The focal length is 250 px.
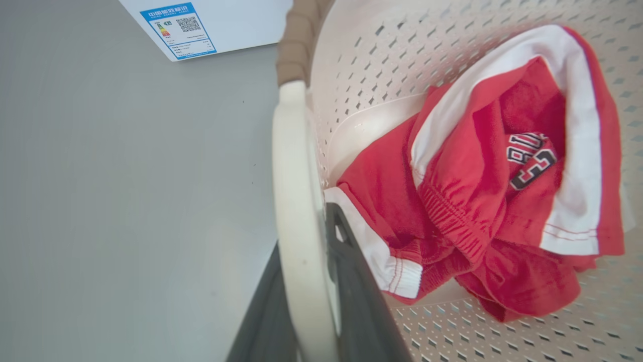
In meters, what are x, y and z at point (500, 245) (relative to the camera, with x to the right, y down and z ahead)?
(0.128, 0.039, 0.173)

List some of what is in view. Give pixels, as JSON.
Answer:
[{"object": "white loop handle", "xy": [296, 151]}]

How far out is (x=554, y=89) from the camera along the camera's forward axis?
155mm

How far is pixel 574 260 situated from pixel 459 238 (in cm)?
8.0

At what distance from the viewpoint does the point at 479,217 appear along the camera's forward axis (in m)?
0.152

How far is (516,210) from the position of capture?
164 millimetres

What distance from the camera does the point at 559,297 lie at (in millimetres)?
159

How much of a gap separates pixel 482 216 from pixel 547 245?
0.050m

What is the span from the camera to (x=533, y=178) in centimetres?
16.6

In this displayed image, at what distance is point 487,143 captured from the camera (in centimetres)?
15.6

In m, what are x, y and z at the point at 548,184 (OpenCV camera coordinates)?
(0.152, -0.004, 0.159)

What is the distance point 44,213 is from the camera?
24.3 cm

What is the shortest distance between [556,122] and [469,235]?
0.102 metres

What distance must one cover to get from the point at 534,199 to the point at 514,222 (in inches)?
0.78

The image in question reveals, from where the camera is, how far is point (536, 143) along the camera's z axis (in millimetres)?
167
